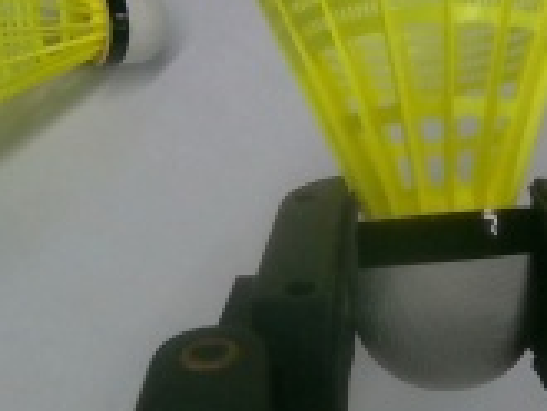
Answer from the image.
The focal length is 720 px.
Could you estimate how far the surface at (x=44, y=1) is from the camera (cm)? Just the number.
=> 20.7
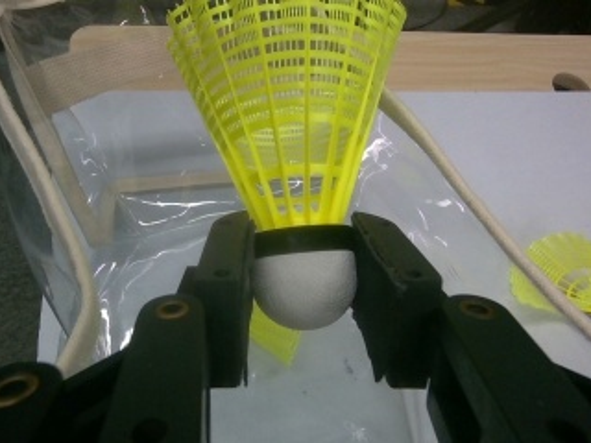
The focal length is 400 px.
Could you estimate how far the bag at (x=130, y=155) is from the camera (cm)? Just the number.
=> 30.2
